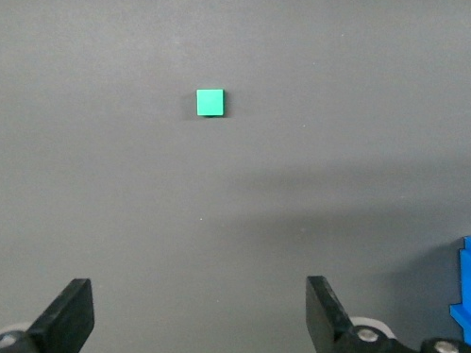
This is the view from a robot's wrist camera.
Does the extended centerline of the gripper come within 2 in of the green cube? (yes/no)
no
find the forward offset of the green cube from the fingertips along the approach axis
about 14.2 in
